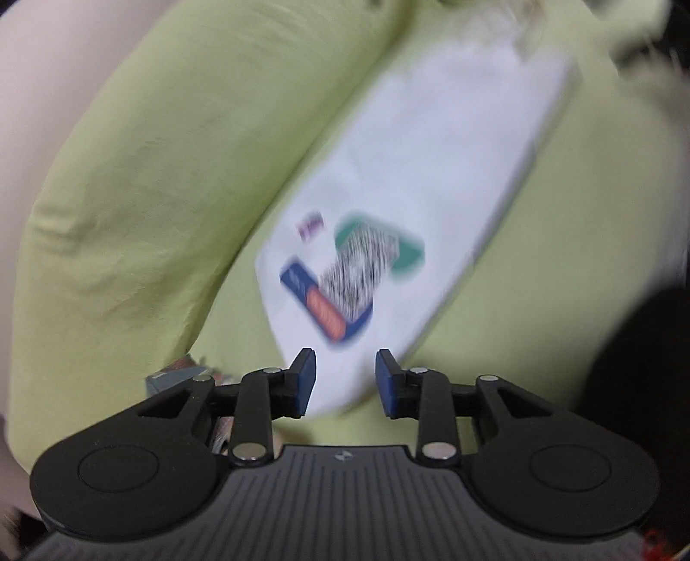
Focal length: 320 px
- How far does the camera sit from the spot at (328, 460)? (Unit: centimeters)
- 5.7 centimeters
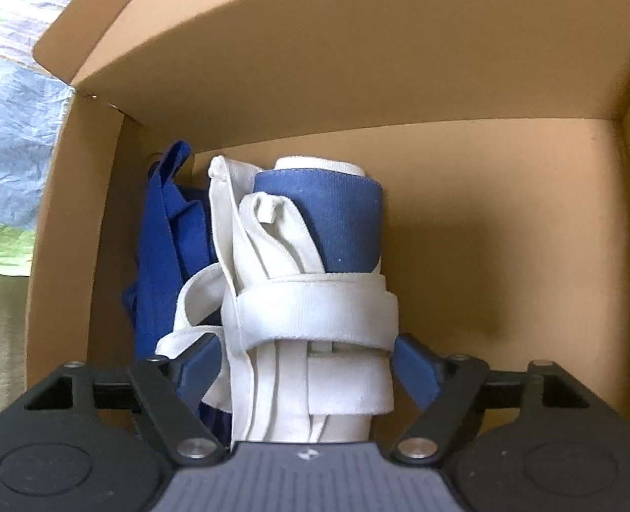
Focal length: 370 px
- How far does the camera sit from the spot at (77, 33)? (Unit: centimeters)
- 19.2 centimeters
